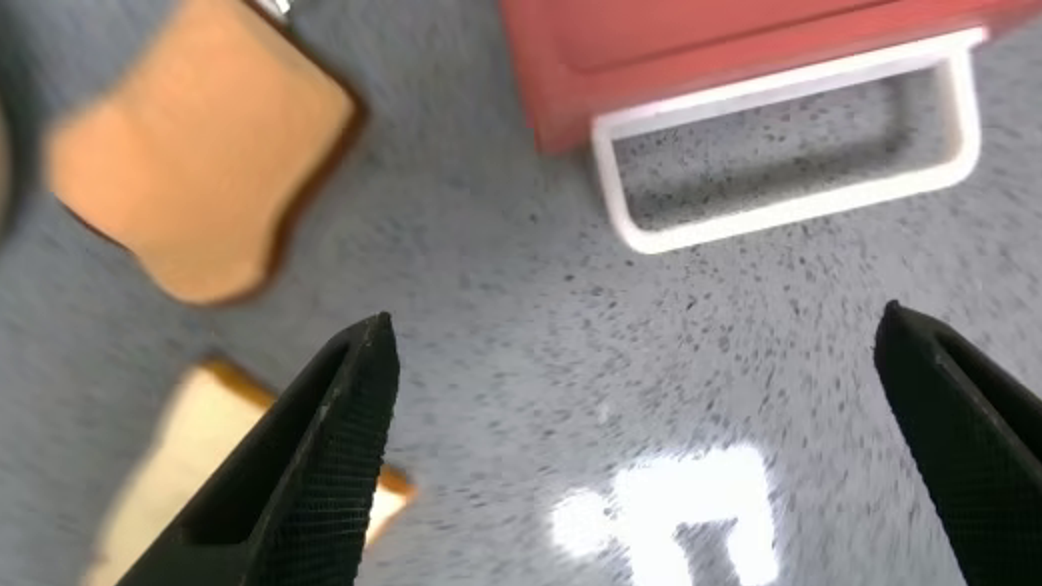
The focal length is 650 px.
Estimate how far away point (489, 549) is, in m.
0.312
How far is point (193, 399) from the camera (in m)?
0.281
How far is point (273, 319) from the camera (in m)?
0.297
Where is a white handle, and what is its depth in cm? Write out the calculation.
Position in the image: (943, 53)
Opposite edges: (602, 189), (976, 104)
Size in pixels = sqrt((976 - 602)**2 + (189 - 104)**2) = 384 px
Physical size ~ 15.2 cm
Depth = focal length * physical size / size in pixels = 650 * 15.2 / 384 = 25.7 cm
